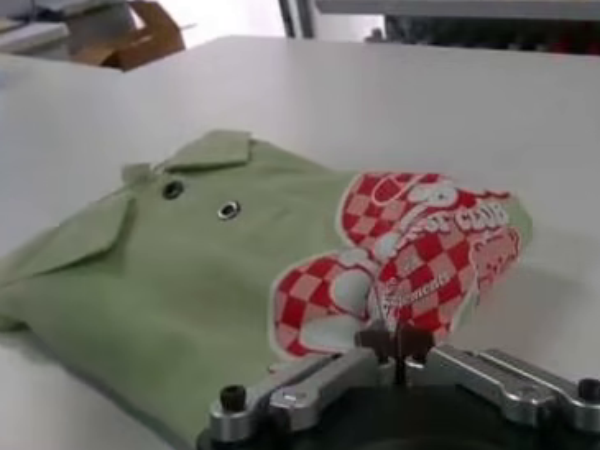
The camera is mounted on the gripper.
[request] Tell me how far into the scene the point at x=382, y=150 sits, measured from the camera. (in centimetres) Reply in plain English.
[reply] The range from the camera to the point at x=382, y=150 is 43.1 centimetres.
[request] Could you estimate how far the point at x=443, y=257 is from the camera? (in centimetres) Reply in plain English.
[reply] The depth of the point at x=443, y=257 is 23.8 centimetres.
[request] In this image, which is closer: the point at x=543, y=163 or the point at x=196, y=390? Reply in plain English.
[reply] In the depth comparison of the point at x=543, y=163 and the point at x=196, y=390, the closer one is the point at x=196, y=390.
